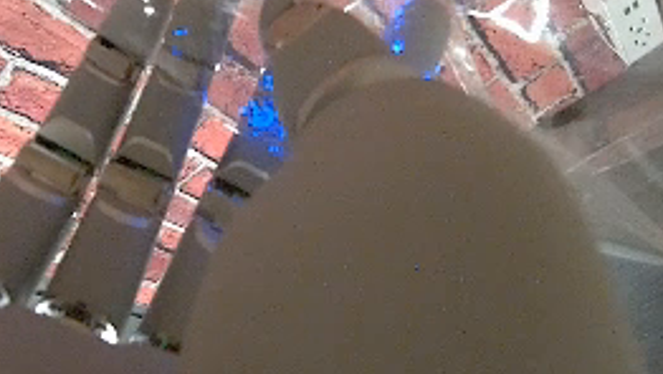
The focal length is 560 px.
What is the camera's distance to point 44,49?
0.52 meters

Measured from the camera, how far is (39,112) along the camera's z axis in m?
0.58

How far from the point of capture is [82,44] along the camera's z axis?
53.7 centimetres

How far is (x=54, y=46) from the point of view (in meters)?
0.53
